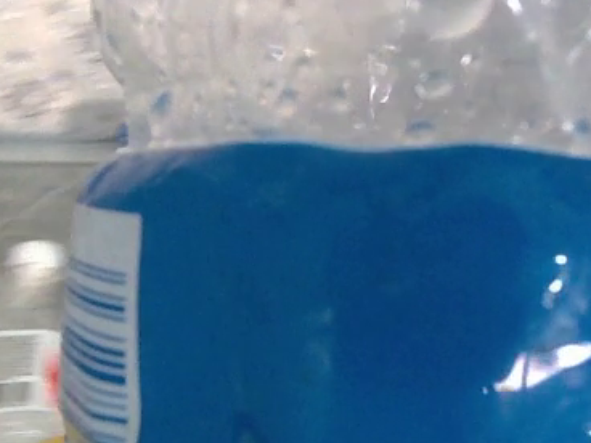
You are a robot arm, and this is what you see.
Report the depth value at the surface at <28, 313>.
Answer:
45.4 cm
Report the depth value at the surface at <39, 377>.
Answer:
37.1 cm
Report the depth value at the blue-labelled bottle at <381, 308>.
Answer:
5.1 cm
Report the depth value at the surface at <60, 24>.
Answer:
45.7 cm
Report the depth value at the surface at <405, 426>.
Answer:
5.0 cm
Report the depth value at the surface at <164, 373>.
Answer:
5.9 cm
